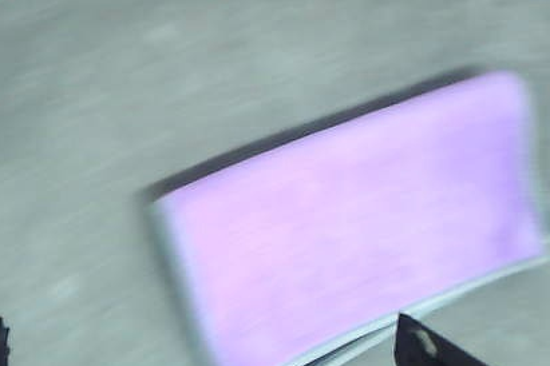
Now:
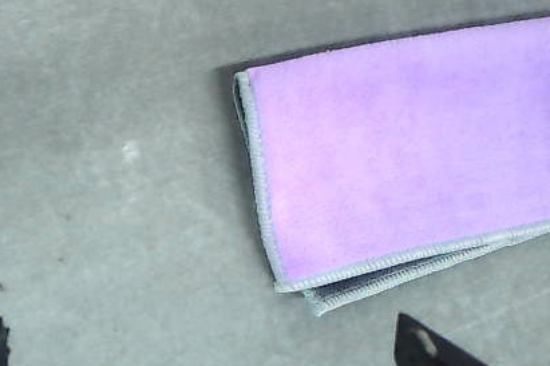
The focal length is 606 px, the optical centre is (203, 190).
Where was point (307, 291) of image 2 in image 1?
out of view
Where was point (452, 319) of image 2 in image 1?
out of view
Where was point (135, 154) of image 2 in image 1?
[70, 290]
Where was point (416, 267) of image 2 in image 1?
[356, 346]
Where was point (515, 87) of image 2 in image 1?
[425, 158]
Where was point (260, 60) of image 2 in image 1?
[180, 177]
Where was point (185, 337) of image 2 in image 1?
out of view
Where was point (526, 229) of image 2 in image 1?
[452, 288]
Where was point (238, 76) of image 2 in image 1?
[159, 203]
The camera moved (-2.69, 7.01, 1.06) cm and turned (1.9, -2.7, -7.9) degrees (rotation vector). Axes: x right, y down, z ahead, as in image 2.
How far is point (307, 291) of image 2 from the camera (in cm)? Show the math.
In image 1: out of view, so can't triangulate
Estimated depth ~ 30.7 cm
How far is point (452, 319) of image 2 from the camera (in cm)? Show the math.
In image 1: out of view, so can't triangulate
Estimated depth ~ 33.8 cm
